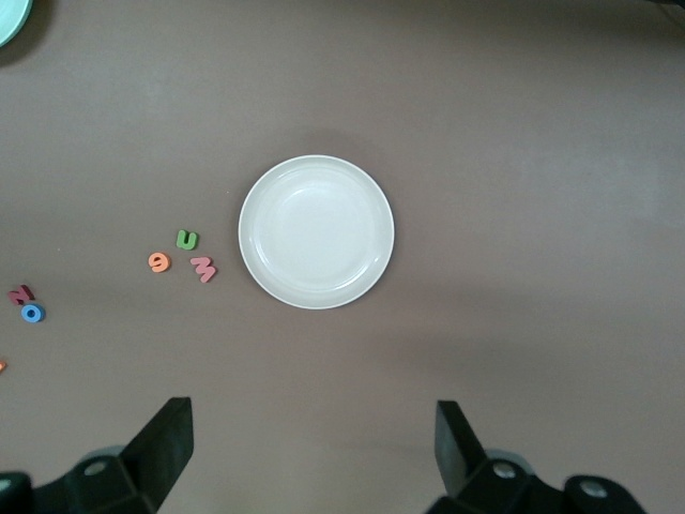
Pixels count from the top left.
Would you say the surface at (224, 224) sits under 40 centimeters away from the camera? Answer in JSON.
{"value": false}

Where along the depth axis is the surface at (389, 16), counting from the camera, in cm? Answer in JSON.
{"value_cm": 50.6}

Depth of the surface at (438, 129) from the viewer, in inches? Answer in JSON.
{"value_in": 20.9}

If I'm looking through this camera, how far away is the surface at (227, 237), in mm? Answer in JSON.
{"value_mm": 551}

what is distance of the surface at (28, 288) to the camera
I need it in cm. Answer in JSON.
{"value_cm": 55.7}

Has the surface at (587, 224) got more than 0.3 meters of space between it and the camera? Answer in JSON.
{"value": true}

